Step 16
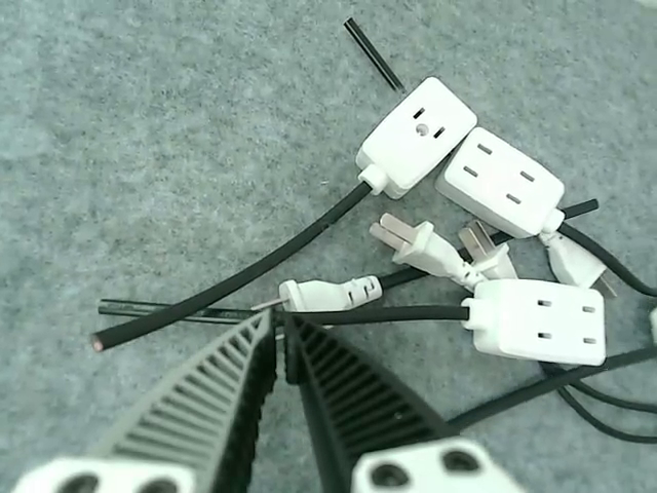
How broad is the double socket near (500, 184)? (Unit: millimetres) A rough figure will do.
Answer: 33
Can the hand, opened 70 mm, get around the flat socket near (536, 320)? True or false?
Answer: true
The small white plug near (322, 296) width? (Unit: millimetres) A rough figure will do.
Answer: 11
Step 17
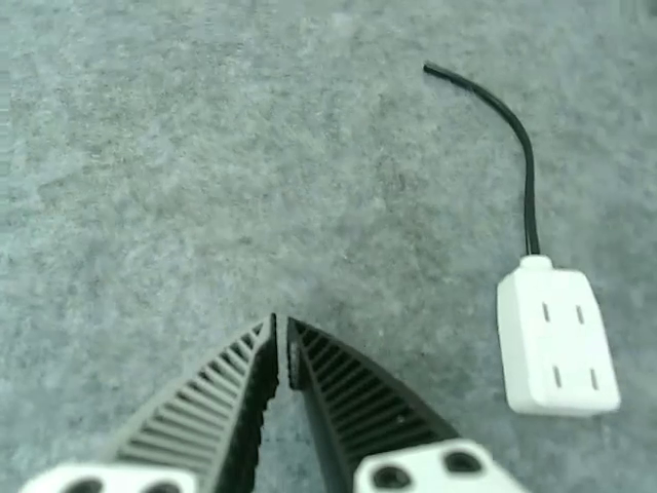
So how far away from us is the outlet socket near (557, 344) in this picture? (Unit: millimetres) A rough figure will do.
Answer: 151
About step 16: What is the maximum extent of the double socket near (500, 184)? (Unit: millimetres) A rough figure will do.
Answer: 57
